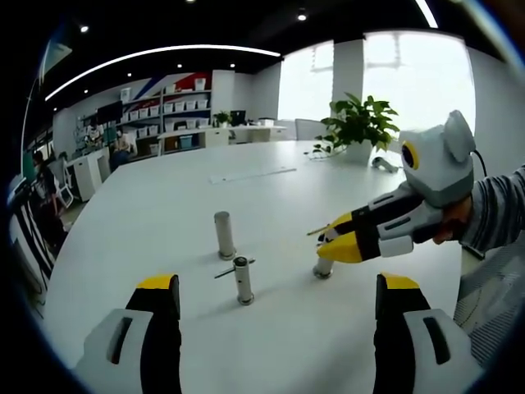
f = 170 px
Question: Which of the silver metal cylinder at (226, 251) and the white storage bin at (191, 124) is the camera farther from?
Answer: The white storage bin.

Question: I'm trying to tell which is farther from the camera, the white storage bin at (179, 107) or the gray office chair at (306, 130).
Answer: The white storage bin.

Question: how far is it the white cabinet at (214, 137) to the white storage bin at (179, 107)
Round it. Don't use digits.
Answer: Ninety-seven inches.

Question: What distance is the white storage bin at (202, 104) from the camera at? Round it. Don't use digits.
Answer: One hundred fifty-four inches.

